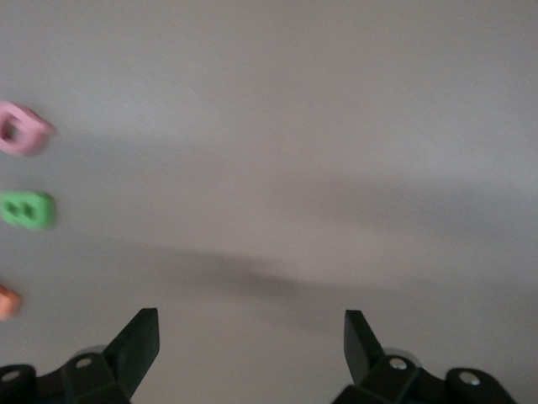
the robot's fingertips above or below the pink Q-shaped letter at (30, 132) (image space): below
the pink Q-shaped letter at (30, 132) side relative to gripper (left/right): left
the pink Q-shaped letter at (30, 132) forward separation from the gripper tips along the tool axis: 6.1 centimetres
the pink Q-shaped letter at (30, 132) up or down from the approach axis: up
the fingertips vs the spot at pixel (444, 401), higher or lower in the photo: higher
